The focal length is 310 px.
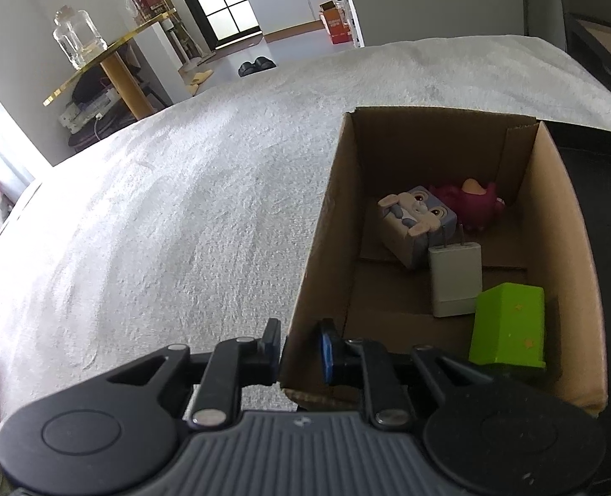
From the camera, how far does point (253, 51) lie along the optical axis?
2.021 metres

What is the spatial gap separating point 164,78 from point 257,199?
1475 millimetres

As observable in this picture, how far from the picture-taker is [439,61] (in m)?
0.402

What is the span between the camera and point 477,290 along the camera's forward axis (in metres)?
0.169

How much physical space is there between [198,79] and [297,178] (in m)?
2.053

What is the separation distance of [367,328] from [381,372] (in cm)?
11.9

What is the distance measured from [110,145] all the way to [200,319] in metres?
0.642

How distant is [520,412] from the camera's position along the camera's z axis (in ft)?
0.169

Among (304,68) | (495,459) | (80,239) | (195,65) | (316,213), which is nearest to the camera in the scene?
(495,459)

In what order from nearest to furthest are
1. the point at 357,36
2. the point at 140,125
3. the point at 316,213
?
the point at 316,213
the point at 140,125
the point at 357,36

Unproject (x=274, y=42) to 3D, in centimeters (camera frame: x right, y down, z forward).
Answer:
(-22.9, -157.2, 200.5)

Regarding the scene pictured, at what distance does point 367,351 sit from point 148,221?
34.9cm

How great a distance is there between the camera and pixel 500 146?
175 millimetres

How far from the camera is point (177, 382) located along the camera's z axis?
0.075 meters

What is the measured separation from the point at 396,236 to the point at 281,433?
158 millimetres

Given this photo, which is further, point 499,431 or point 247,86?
point 247,86

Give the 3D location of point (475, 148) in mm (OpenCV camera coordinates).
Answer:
(117, -69, 184)

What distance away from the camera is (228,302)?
0.247 meters

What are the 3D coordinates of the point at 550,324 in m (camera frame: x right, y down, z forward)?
(0.137, 0.042, 0.131)

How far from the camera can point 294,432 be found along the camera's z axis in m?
0.054

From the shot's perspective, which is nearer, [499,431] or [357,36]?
[499,431]

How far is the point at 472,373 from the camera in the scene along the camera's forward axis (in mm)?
72

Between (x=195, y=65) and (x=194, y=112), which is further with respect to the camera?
(x=195, y=65)
